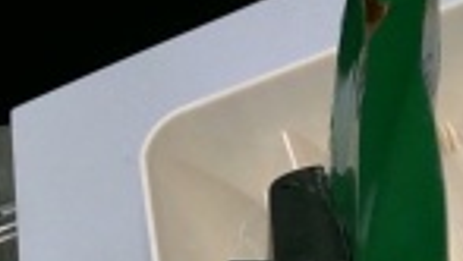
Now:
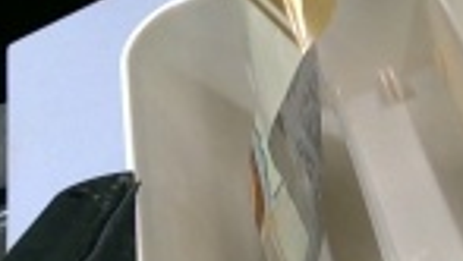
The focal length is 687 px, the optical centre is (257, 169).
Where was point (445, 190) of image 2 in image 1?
out of view
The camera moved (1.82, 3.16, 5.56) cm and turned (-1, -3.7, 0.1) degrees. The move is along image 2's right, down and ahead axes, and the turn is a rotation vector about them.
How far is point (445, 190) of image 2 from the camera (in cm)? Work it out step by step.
Match in image 1: out of view, so can't triangulate
Depth ~ 28.2 cm
